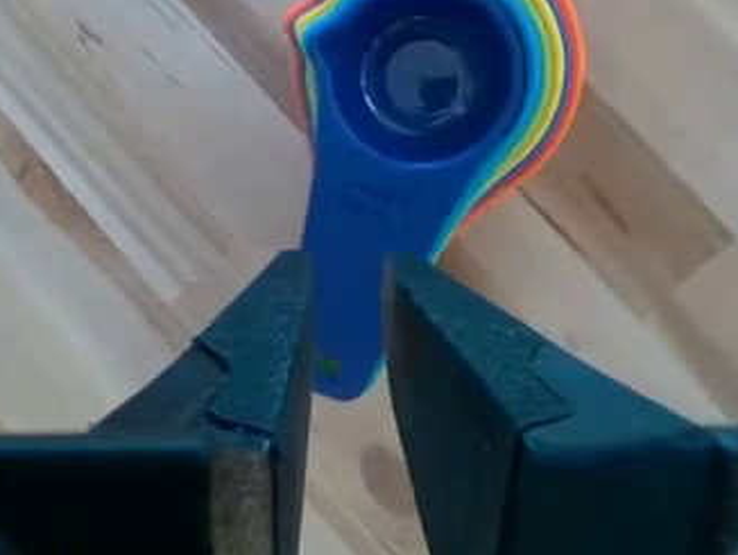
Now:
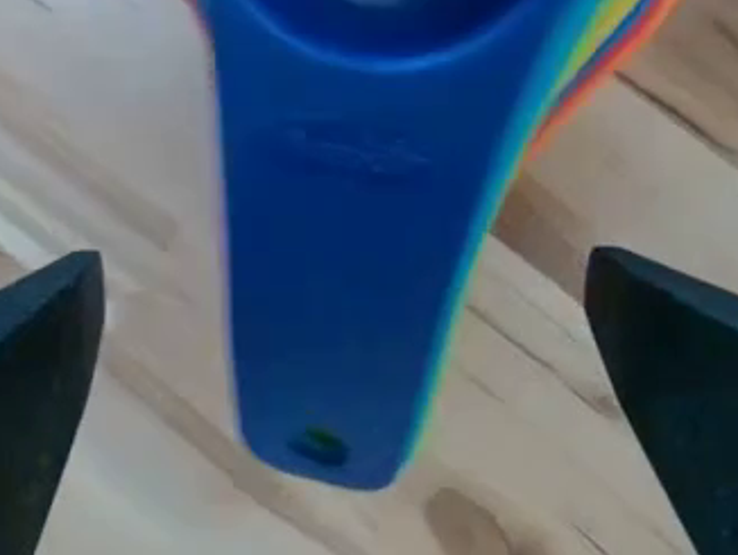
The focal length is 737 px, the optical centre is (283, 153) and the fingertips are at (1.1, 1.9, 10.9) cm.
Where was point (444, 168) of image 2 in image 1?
[421, 220]
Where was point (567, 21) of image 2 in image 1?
[492, 157]
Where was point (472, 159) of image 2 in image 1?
[436, 217]
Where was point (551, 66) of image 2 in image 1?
[480, 179]
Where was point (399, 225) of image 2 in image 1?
[393, 246]
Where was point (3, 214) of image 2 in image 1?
[118, 216]
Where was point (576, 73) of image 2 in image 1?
[492, 185]
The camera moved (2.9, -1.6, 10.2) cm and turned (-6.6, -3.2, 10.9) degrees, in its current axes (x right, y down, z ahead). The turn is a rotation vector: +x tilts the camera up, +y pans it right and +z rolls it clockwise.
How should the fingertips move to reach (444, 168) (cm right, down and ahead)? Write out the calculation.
In image 1: (421, 220)
Lens distortion: small
Without the rotation = (421, 220) rotated by (6.6, 3.2, -10.9) degrees = (466, 104)
Disparity in y = 104 - 168 = -64 px
Pixels from centre = 104 - 153 = -49 px
Depth = (focal length * move down - pixels from centre * move ahead) / disparity = (737 * (-1.6) - (-49) * 10.2) / (-64) = (-1179.2 - (-499.8)) / (-64) = -679.4 / (-64) = 10.6 cm
Right of the camera = (x - centre x) * depth / focal length = (444 - 283) * 10.6 / 737 = 2.3 cm
Down from the camera = (y - centre y) * depth / focal length = (168 - 153) * 10.6 / 737 = 0.2 cm
From the fingertips = (right, down, depth) - fingertips = (2.3, 0.2, 10.6) - (1.1, 1.9, 10.9) = (1.2, -1.7, -0.3) cm
Would closing now pinch that exact spot? maybe
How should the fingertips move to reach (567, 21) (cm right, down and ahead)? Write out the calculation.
In image 1: (492, 157)
Lens distortion: small
Without the rotation = (492, 157) rotated by (6.6, 3.2, -10.9) degrees = (528, 27)
Disparity in x = 528 - 567 = -39 px
Pixels from centre = 528 - 283 = 245 px
Depth = (focal length * move right - pixels from centre * move ahead) / disparity = (737 * 2.9 - 245 * 10.2) / (-39) = (2137.3 - 2499) / (-39) = -361.7 / (-39) = 9.3 cm
Right of the camera = (x - centre x) * depth / focal length = (567 - 283) * 9.3 / 737 = 3.6 cm
Down from the camera = (y - centre y) * depth / focal length = (21 - 153) * 9.3 / 737 = -1.7 cm
From the fingertips = (right, down, depth) - fingertips = (3.6, -1.7, 9.3) - (1.1, 1.9, 10.9) = (2.5, -3.6, -1.6) cm
Would closing now pinch that exact spot? no
